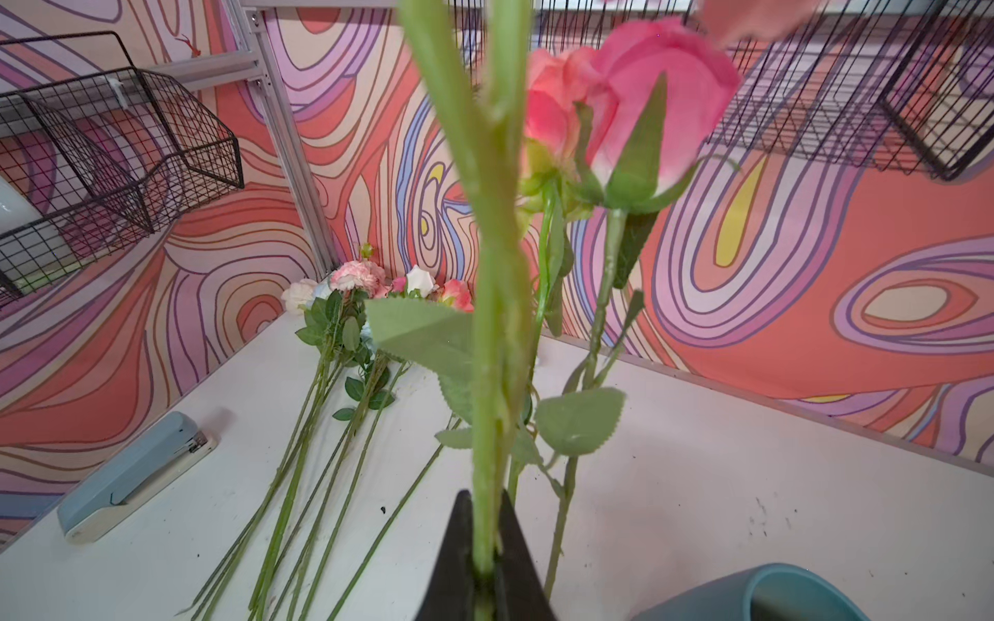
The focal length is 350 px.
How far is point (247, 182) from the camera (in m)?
0.618
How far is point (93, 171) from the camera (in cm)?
42.7
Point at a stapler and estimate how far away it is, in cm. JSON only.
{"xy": [171, 445], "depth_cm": 44.2}
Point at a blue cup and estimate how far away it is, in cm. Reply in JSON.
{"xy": [778, 591], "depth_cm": 20.8}
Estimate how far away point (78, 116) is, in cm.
40.0
